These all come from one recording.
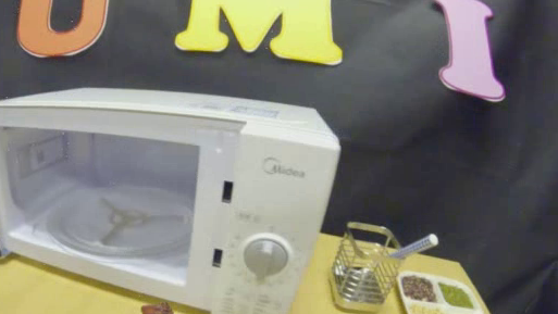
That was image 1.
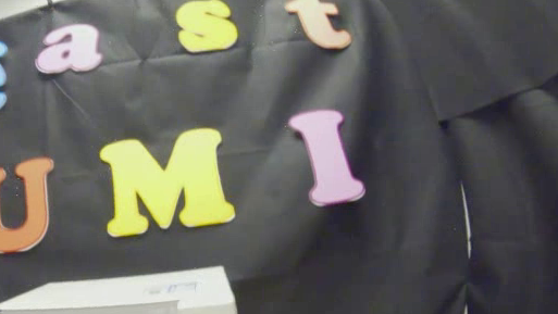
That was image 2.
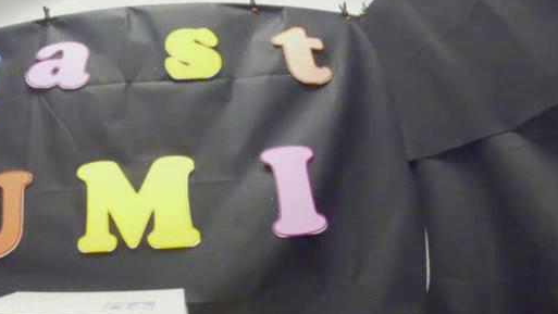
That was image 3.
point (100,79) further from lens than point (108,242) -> yes
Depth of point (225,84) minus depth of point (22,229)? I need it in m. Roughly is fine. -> 0.38 meters
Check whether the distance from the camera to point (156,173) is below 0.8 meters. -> no
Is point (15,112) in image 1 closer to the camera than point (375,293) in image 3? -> yes
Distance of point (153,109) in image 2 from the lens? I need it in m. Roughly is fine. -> 0.98 meters
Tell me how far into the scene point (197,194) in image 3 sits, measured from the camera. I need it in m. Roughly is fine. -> 0.99 meters
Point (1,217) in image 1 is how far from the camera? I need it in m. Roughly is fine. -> 0.35 meters
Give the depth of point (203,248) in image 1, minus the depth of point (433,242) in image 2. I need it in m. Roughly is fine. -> -0.67 meters
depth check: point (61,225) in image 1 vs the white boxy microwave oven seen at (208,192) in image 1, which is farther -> point (61,225) in image 1
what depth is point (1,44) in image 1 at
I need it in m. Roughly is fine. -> 0.68 meters
